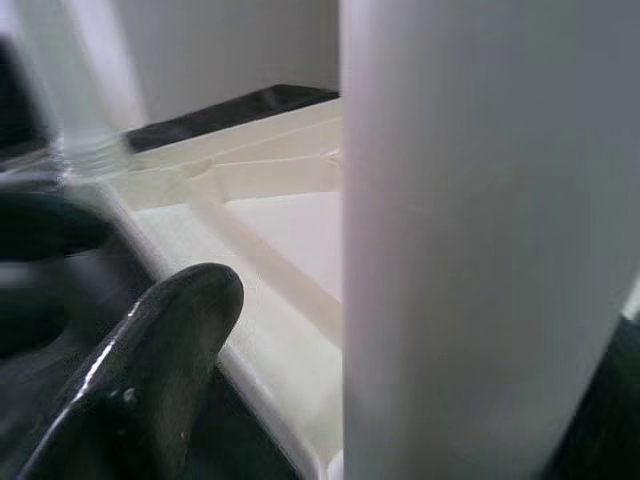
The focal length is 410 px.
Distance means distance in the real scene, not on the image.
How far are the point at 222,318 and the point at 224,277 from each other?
0.010 meters

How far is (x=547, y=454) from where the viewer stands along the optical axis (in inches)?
2.42

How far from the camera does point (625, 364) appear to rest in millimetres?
57

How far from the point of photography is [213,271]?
92 mm

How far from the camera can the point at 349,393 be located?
0.246 ft

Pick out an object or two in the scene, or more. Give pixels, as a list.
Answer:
- leg (479, 230)

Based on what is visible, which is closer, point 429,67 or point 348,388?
point 429,67

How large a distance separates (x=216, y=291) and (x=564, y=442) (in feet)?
0.222

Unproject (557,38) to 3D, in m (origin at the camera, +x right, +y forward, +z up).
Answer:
(0.025, 0.042, 0.021)

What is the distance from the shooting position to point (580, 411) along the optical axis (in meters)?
0.060

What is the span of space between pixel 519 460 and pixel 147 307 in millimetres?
64

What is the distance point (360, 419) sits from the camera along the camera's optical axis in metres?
0.071

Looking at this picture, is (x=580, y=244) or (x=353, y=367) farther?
(x=353, y=367)

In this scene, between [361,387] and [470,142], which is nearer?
[470,142]

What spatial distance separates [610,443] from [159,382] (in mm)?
66

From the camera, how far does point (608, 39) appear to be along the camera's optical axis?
0.135 feet

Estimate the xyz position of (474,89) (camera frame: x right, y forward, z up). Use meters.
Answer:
(0.018, 0.047, 0.017)

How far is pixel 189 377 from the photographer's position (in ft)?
0.228
